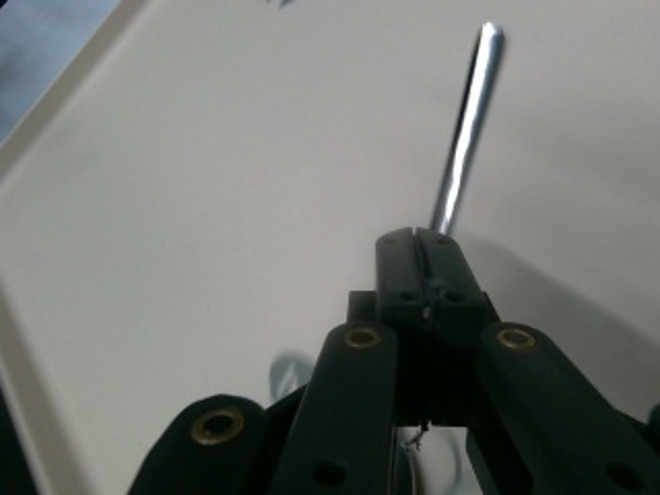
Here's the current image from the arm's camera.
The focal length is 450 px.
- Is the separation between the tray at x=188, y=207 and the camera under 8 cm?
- no
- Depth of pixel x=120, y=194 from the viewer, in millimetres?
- roughly 232 mm
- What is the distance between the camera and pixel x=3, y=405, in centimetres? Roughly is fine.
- roughly 28 cm
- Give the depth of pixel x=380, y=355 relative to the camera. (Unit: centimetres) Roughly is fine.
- roughly 7 cm
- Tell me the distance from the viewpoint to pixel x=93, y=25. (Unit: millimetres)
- roughly 328 mm
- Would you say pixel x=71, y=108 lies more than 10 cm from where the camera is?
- yes
